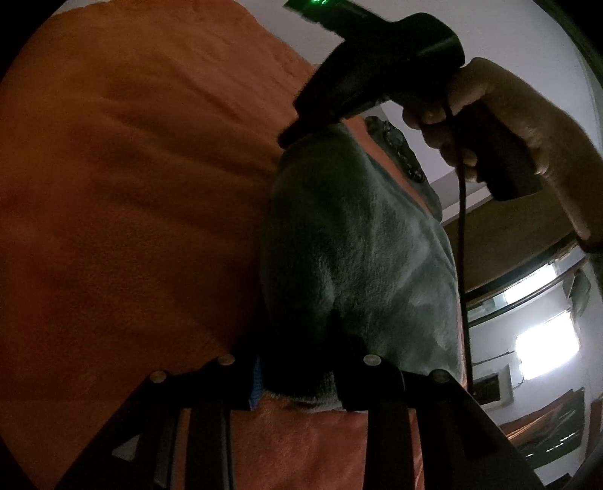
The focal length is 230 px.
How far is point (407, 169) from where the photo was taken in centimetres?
81.6

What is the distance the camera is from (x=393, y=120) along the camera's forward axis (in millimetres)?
988
